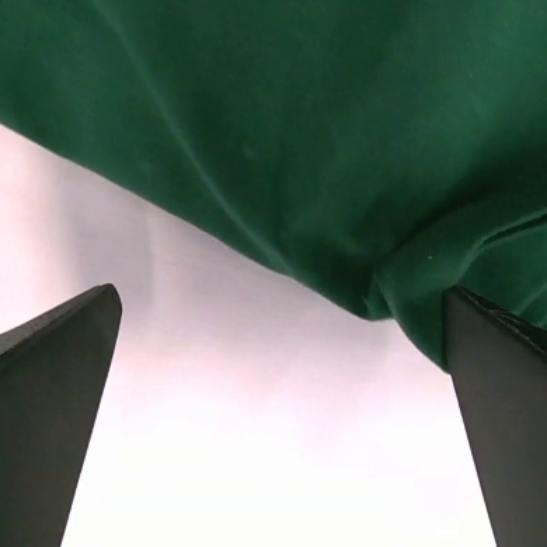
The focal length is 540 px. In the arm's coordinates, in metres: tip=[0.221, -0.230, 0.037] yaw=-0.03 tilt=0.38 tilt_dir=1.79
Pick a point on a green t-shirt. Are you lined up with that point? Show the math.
Green t-shirt: pixel (321, 72)
Going straight down, the gripper lands at: (273, 264)
Gap right in the image ~ 0.012 m
Gap up in the image ~ 0.057 m
Image right, in the arm's axes = (cos(yaw), sin(yaw)) = (cos(-0.03), sin(-0.03)) = (1.000, -0.030)
Image up, in the arm's axes = (-sin(yaw), cos(yaw)) = (0.030, 1.000)
Move = gap right * image right + gap up * image up = 0.012 * (1.000, -0.030) + 0.057 * (0.030, 1.000) = (0.014, 0.057) m
Target = tip + move = (0.221, -0.230) + (0.014, 0.057) = (0.235, -0.173) m
Length of the move = sqrt(0.014**2 + 0.057**2) = 0.059 m
Lined up (within 0.02 m)? 0.059 >= 0.02, so no
